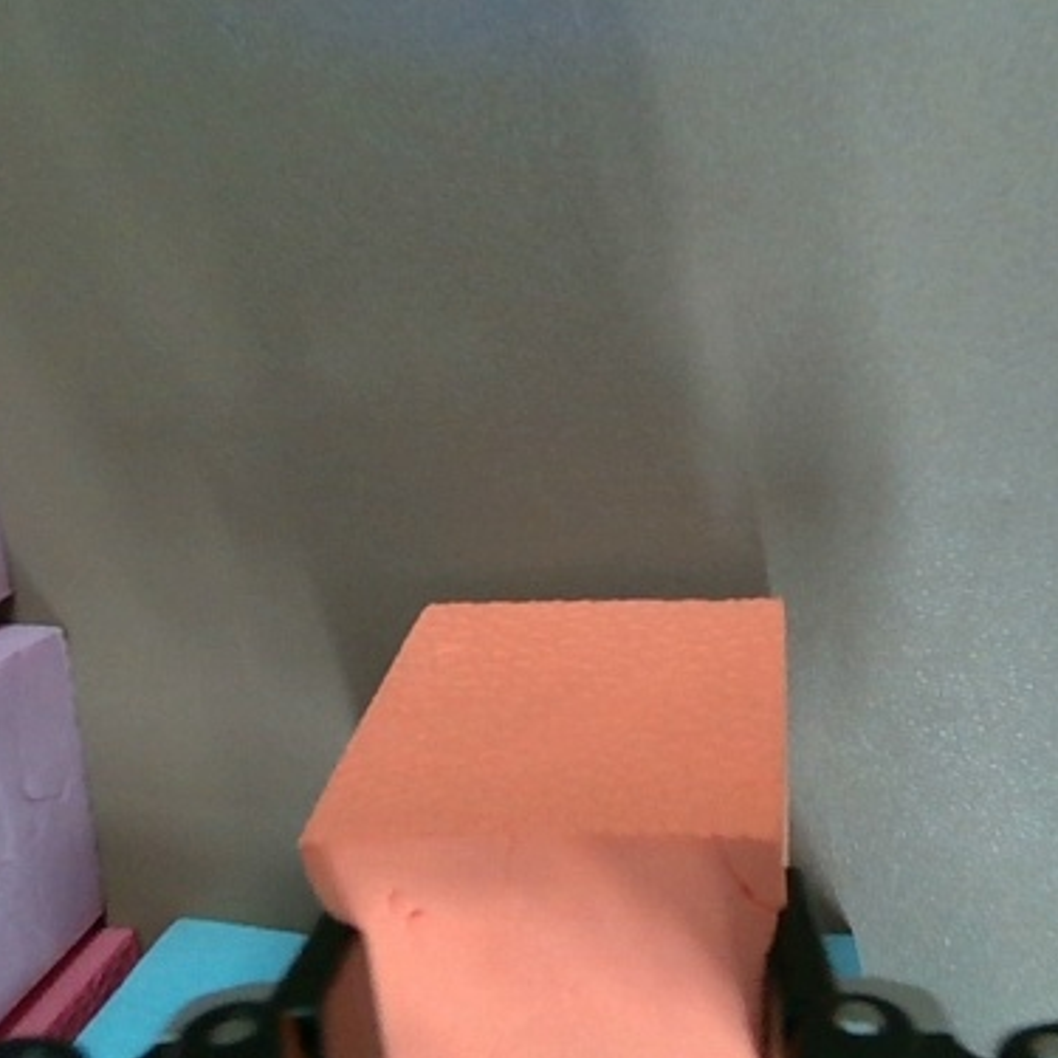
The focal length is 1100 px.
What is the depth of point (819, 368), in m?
0.173
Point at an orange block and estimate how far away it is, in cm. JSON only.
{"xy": [543, 833], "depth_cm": 12.1}
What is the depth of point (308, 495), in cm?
18.6
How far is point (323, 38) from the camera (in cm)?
16.7
